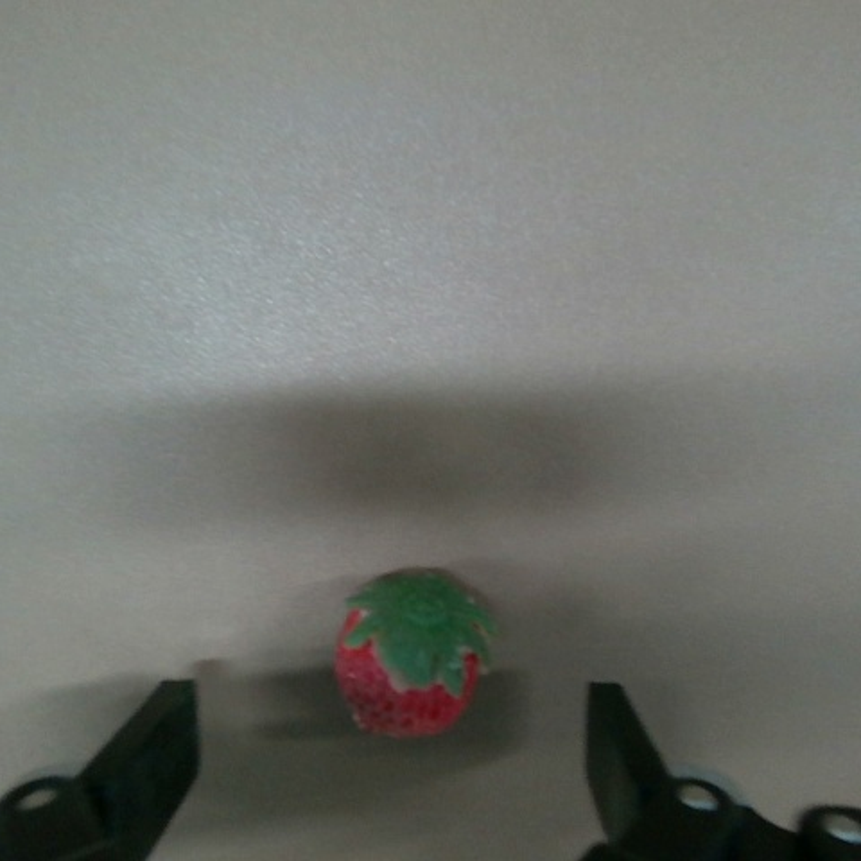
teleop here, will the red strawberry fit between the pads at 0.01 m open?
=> No.
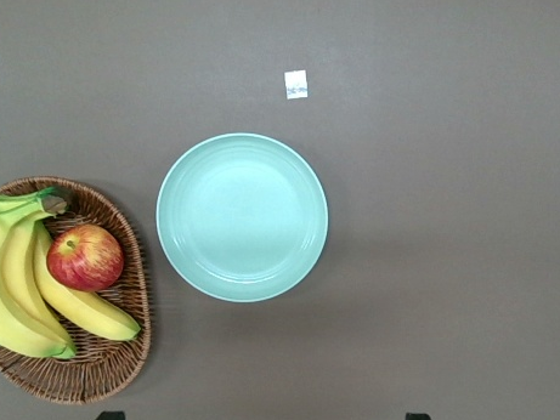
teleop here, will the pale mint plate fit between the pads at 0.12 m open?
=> No.
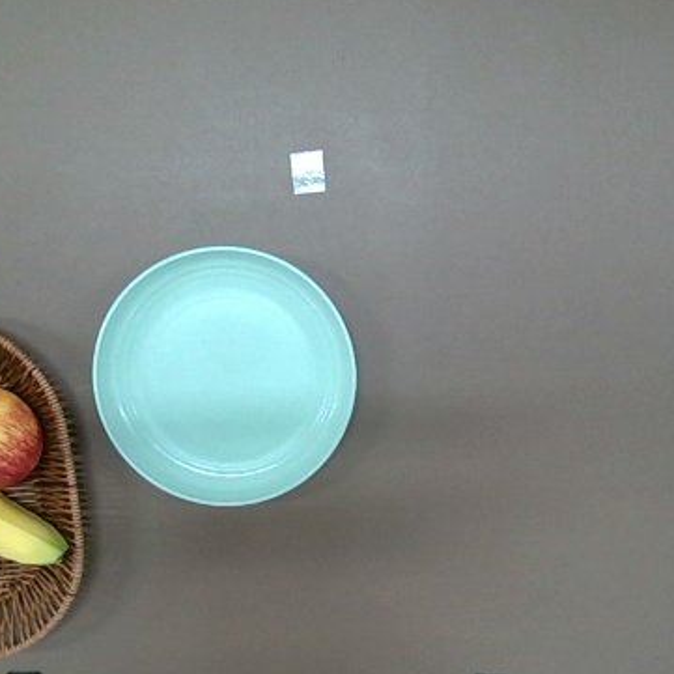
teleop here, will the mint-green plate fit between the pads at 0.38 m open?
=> Yes.
